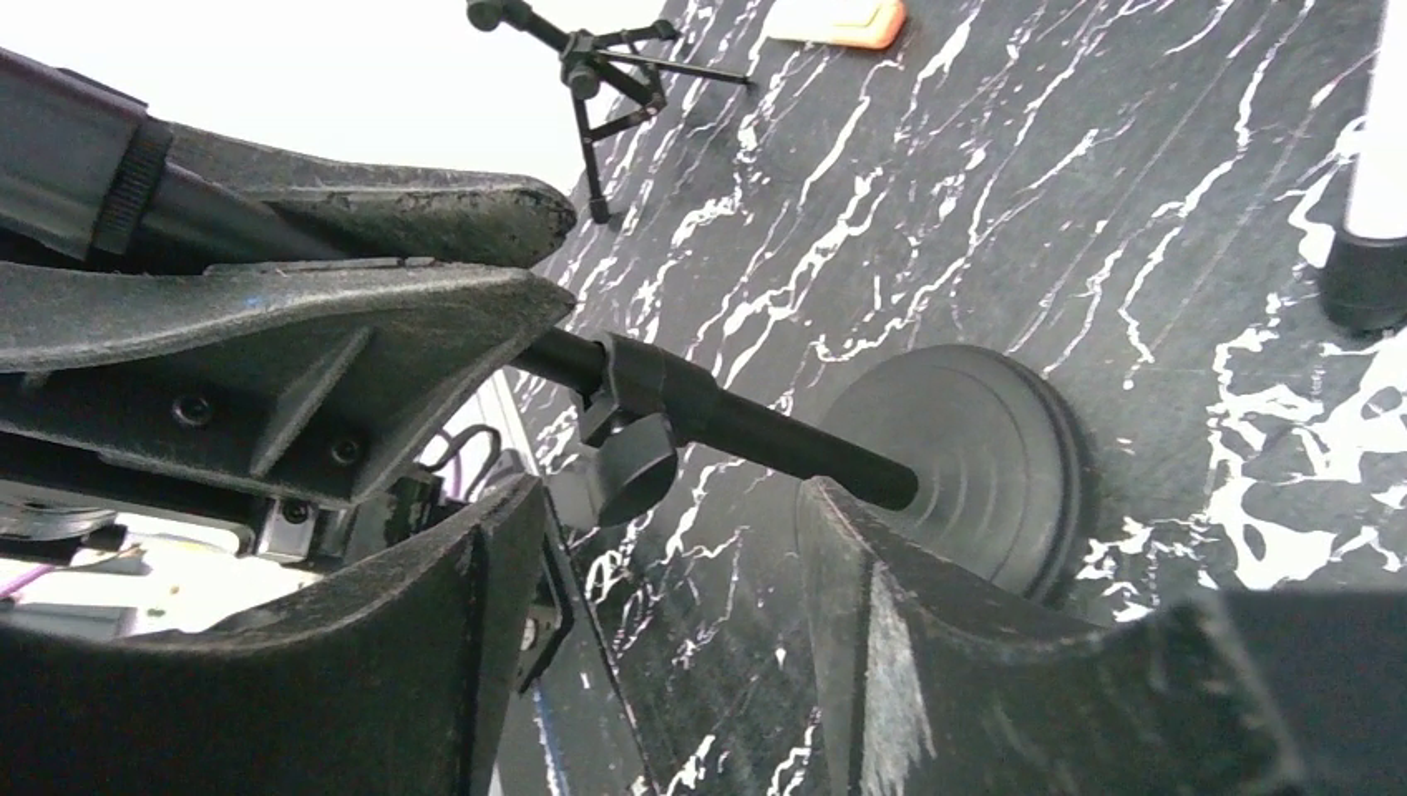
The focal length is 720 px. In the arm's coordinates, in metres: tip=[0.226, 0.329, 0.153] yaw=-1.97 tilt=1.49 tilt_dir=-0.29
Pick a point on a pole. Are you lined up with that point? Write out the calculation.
Pole: at (729, 422)
Spot straight below the gripper: (1022, 606)
Offset right in the image ~ -0.013 m
Offset up in the image ~ 0.034 m
Image right, in the arm's axes = (cos(yaw), sin(yaw)) = (cos(-1.97), sin(-1.97)) = (-0.389, -0.921)
Image up, in the arm's axes = (-sin(yaw), cos(yaw)) = (0.921, -0.389)
Move = offset right * image right + offset up * image up = -0.013 * (-0.389, -0.921) + 0.034 * (0.921, -0.389) = (0.036, -0.001) m
Goal = tip + move = (0.226, 0.329) + (0.036, -0.001) = (0.262, 0.328) m
Length of the move = sqrt(0.036**2 + (-0.001)**2) = 0.036 m
Lined up (within 0.02 m)? 0.036 >= 0.02, so no
